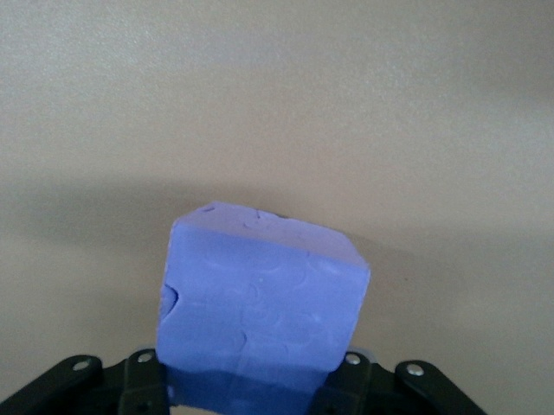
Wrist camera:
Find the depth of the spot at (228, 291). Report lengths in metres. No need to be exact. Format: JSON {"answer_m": 0.10}
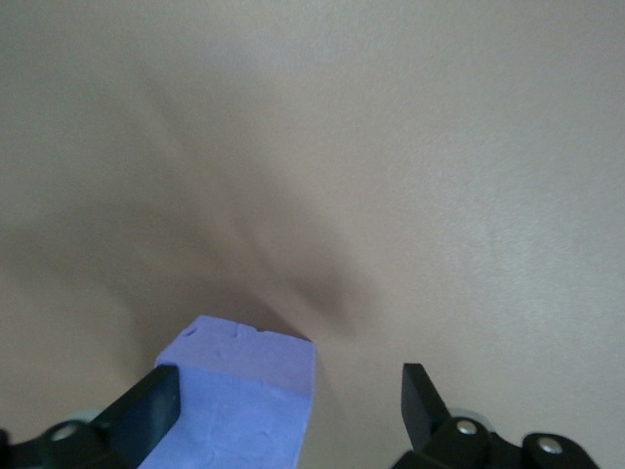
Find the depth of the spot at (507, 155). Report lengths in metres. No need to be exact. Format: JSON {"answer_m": 0.17}
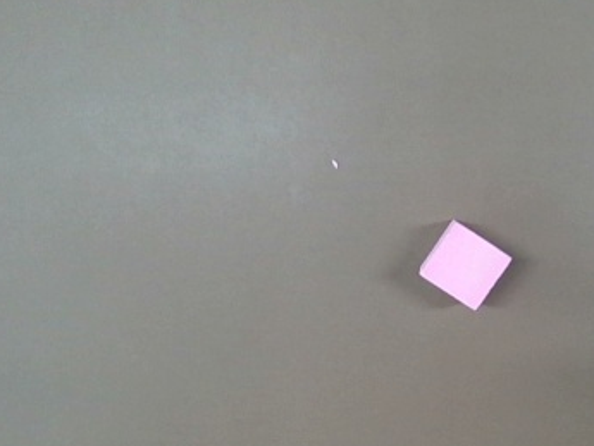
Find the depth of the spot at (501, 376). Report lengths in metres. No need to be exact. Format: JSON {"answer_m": 0.65}
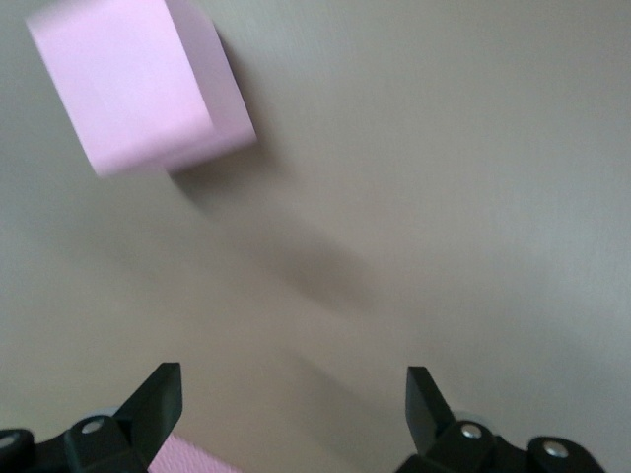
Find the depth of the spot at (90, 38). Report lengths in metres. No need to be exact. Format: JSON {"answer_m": 0.15}
